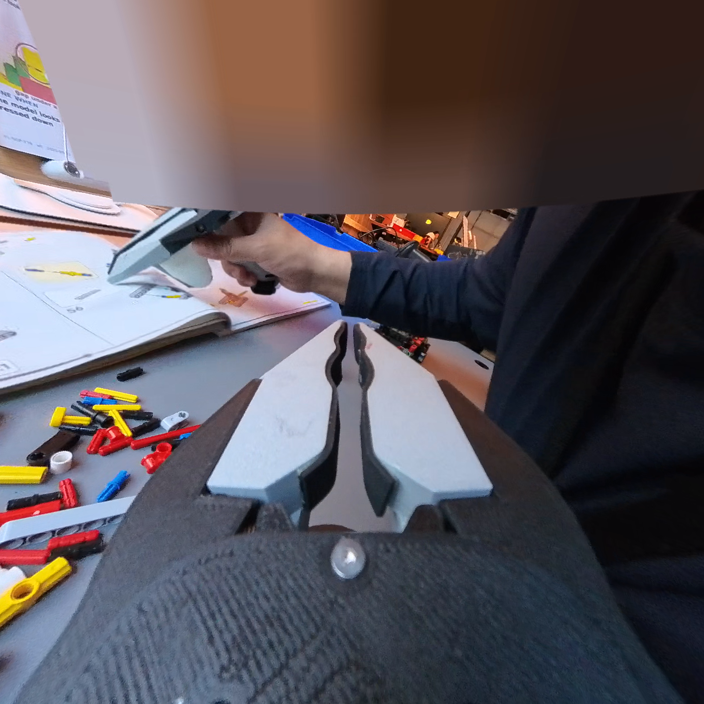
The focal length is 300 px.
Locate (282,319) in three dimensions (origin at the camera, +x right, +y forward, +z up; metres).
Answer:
(-0.095, 0.402, 0.044)

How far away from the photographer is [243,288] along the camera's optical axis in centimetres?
42.2

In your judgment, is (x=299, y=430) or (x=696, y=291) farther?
(x=696, y=291)

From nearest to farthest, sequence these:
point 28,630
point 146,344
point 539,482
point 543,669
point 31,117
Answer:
point 543,669 < point 539,482 < point 28,630 < point 146,344 < point 31,117

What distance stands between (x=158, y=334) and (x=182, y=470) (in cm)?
20.1

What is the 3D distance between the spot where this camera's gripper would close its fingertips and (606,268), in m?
0.153

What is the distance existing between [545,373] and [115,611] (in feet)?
0.792

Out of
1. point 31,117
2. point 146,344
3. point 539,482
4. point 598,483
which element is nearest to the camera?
point 539,482

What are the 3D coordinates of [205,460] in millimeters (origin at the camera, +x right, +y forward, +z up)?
(-35, 70, -26)

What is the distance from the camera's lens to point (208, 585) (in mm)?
47

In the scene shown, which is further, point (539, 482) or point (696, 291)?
point (696, 291)

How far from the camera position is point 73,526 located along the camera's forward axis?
125 mm

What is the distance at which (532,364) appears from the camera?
0.220 meters

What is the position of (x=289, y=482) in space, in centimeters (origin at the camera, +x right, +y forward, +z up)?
(-1.4, 6.6, -2.9)

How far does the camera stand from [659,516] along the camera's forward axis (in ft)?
0.465

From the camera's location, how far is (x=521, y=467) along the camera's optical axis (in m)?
0.069

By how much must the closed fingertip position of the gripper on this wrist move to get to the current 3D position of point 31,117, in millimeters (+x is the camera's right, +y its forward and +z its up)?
(-311, 135, 213)

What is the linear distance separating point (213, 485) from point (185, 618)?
0.96 inches

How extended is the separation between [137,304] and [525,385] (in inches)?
12.54

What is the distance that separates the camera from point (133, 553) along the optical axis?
54mm

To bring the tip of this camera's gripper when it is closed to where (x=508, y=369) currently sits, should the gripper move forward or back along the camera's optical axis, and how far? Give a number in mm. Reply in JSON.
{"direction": "forward", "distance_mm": 99}

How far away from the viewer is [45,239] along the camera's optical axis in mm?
271

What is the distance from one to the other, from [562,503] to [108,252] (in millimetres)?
402

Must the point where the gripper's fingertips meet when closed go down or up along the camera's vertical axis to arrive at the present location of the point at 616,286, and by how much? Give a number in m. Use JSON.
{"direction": "up", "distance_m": 0.030}

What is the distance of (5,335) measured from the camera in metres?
0.183

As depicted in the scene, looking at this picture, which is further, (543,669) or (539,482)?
(539,482)

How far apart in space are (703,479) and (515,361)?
0.123 m
